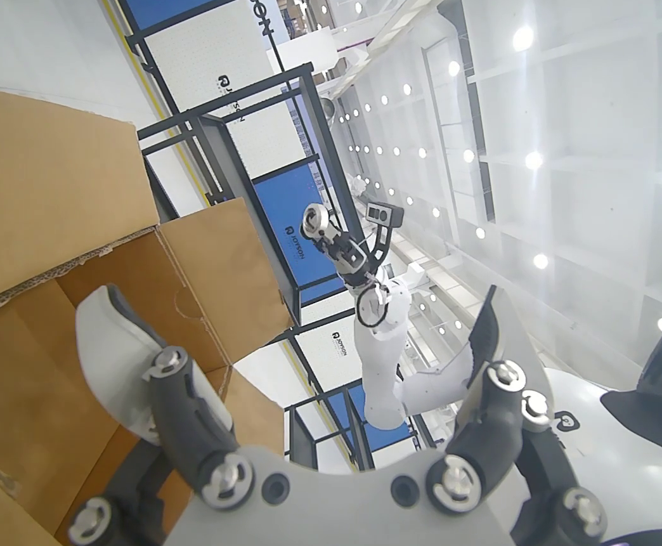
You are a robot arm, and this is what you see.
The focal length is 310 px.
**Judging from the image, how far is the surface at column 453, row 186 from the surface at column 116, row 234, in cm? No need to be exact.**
About 679cm.

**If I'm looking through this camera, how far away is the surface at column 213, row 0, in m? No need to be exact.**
2.35m, roughly.

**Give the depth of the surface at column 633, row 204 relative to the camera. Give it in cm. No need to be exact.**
It's roughly 352cm from the lens.

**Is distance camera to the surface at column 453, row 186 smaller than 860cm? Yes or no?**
yes

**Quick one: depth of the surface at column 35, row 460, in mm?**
278mm.

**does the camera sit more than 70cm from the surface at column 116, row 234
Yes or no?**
no

